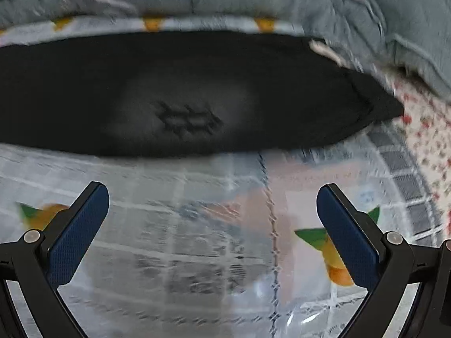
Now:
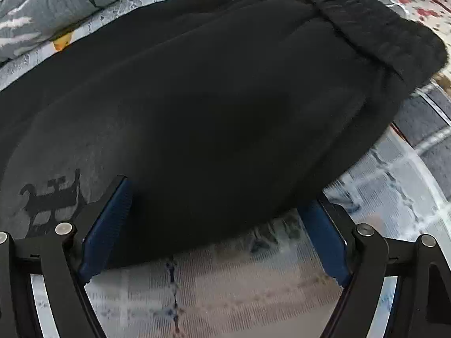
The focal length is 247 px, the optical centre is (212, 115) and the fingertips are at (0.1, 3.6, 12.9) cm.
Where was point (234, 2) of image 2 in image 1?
[295, 52]
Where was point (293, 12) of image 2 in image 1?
[331, 71]
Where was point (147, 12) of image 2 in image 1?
[235, 34]
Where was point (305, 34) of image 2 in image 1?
[338, 82]
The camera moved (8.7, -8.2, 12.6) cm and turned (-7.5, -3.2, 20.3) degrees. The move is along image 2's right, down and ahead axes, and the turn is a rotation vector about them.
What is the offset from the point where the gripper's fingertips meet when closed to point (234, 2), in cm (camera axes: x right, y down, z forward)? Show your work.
In image 1: (295, 52)
Lens distortion: too large to triangulate
Depth ≈ 23.3 cm
Right of the camera ≈ 2.2 cm
Down from the camera ≈ -11.5 cm
From the fingertips = (right, down, depth) − fingertips = (2.2, -11.5, 23.3) − (0.1, 3.6, 12.9) = (2.1, -15.1, 10.4) cm
Between the fingers? no
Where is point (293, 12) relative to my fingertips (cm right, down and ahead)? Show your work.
In image 1: (331, 71)
Lens distortion: too large to triangulate
Depth ≈ 15.2 cm
Right of the camera ≈ 5.5 cm
Down from the camera ≈ -7.0 cm
From the fingertips = (right, down, depth) − fingertips = (5.5, -7.0, 15.2) − (0.1, 3.6, 12.9) = (5.4, -10.6, 2.3) cm
Between the fingers? no
